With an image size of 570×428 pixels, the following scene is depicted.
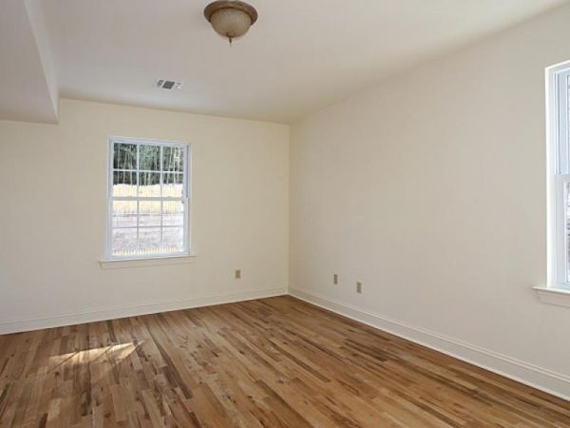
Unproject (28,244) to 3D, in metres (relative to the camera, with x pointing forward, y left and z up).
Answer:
(3.96, 2.77, -0.33)

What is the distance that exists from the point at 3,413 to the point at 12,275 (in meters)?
2.05

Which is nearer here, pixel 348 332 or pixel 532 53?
pixel 532 53

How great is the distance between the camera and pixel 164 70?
11.0 ft

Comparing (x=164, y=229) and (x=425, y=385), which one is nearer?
(x=425, y=385)

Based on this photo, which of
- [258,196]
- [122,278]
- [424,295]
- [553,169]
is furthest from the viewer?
[258,196]

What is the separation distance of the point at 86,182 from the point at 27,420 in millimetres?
2675

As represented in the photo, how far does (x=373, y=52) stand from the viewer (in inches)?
120

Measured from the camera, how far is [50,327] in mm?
3992

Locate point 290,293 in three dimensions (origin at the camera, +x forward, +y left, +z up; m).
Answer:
(5.46, -0.08, -1.18)

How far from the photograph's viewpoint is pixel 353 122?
4.22 m

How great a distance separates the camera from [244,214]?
521 centimetres

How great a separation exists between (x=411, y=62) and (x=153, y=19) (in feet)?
7.12

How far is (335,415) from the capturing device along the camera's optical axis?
227 cm

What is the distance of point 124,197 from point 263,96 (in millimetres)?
2103

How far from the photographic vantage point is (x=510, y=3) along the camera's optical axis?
2.35 metres

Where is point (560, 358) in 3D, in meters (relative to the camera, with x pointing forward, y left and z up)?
(2.45, -1.84, -0.96)

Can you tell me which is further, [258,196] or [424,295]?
[258,196]

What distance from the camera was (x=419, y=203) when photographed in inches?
135

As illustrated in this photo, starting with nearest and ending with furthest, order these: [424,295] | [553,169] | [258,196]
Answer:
[553,169], [424,295], [258,196]

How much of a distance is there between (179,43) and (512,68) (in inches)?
98.7

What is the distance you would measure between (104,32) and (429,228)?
3083 mm

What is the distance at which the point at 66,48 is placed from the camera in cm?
289
